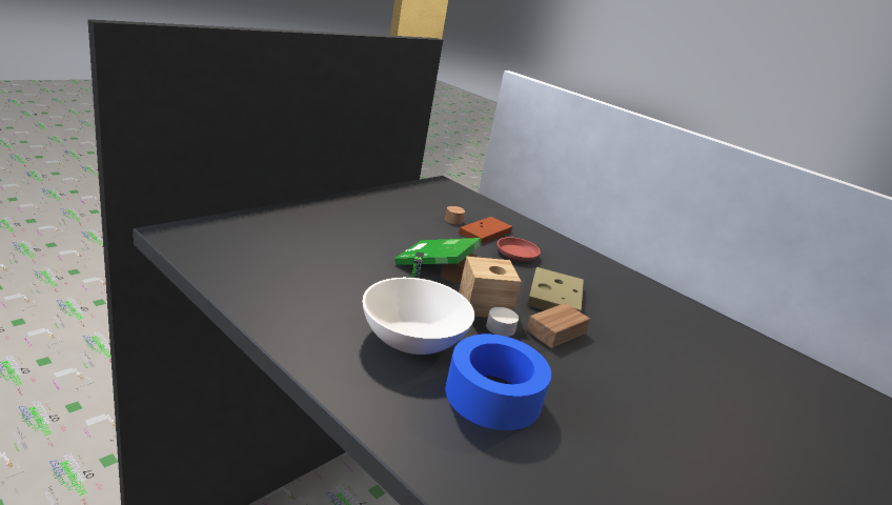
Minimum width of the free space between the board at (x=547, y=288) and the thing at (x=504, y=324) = 2.7 in
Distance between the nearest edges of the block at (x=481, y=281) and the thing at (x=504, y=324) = 0.2 in
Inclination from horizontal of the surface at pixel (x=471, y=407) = 90 degrees
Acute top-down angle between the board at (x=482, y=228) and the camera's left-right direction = 51 degrees
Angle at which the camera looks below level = 26 degrees
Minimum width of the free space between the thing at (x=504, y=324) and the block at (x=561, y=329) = 0.6 in
